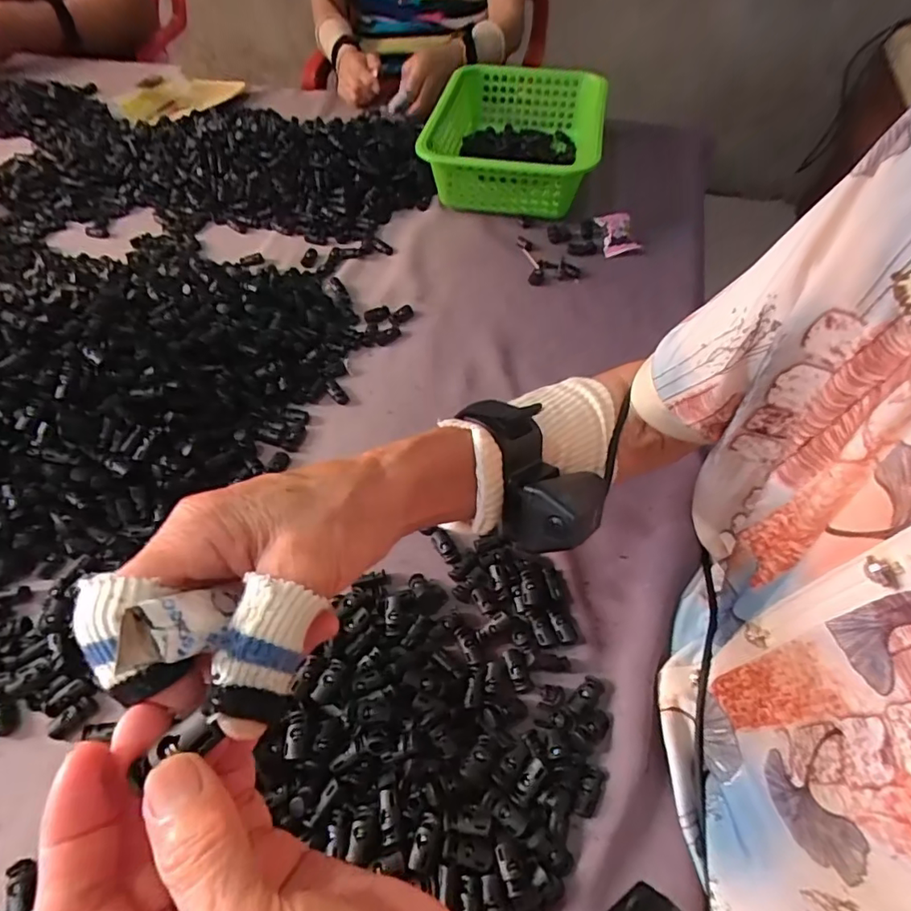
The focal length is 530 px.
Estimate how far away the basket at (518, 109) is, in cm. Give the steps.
Edge pixels: (415, 143), (602, 142)
Actual span ≈ 26.1 cm
Span in the image = √((602 − 415)² + (143 − 142)²) = 187 px
Depth = focal length × actual span / span in the image = 530 × 26.1 / 187 = 74.0 cm
